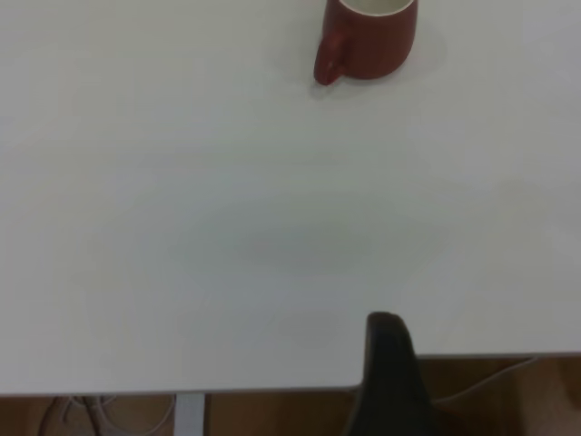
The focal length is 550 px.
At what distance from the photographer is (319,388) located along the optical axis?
0.46 metres

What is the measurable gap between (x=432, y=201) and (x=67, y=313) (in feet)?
1.12

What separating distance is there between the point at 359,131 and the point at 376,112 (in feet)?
0.10

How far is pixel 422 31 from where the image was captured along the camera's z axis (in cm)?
61.3

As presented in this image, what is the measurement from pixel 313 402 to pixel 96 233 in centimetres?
93.1

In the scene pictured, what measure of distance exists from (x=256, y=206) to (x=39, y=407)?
1.10 m

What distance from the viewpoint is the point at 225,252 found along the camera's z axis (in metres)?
0.50

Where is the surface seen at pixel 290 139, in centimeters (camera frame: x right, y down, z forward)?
(-0.7, -8.5, 55.4)

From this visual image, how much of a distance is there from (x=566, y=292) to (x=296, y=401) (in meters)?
0.94

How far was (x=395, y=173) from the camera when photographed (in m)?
0.54

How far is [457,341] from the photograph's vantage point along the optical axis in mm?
465

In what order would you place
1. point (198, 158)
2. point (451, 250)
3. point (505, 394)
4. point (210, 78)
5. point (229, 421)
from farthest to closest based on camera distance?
point (505, 394) > point (229, 421) > point (210, 78) > point (198, 158) > point (451, 250)

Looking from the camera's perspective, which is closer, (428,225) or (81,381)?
(81,381)

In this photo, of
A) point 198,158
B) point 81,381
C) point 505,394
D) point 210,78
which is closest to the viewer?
point 81,381

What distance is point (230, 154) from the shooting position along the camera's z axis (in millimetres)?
547

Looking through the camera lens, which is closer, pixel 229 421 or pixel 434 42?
pixel 434 42

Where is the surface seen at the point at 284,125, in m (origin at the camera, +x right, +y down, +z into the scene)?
(-0.012, -0.100, 0.561)

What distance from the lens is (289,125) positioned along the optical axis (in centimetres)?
56.1

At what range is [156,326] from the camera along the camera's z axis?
47.6cm

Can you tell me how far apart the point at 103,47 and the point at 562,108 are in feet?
1.59

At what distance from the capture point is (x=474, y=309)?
476mm

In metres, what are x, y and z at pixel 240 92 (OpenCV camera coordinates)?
(-0.059, -0.138, 0.580)

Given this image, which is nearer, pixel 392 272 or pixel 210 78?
pixel 392 272
